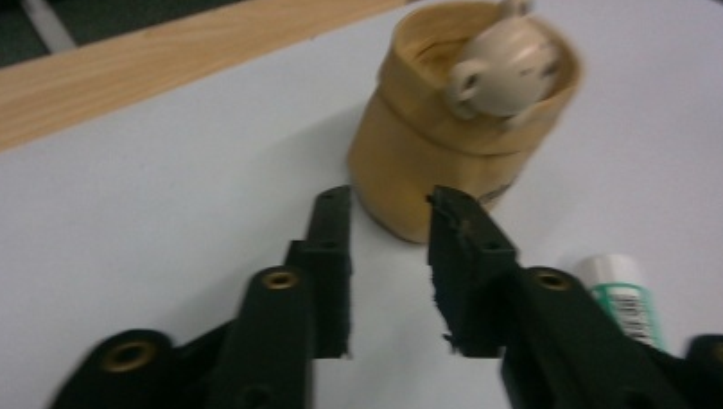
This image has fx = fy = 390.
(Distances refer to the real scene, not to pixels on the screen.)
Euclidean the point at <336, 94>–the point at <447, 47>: 87 mm
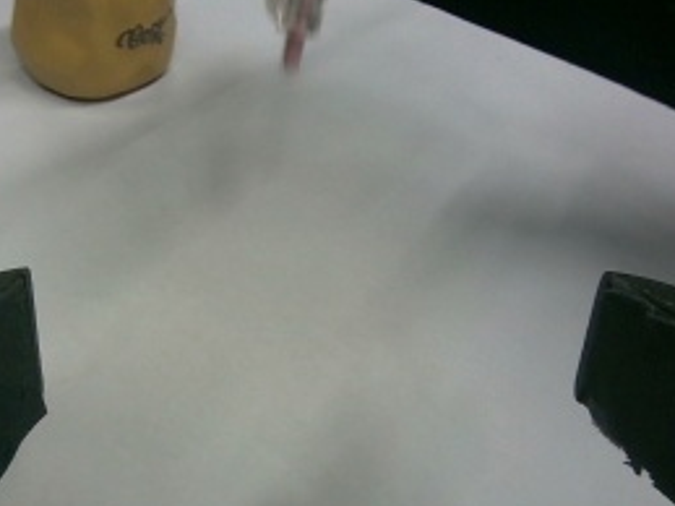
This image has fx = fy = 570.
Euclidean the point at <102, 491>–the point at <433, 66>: 345 mm
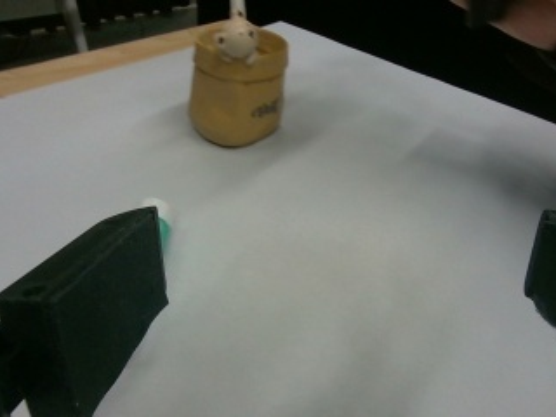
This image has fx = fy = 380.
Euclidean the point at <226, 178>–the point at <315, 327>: 140 mm
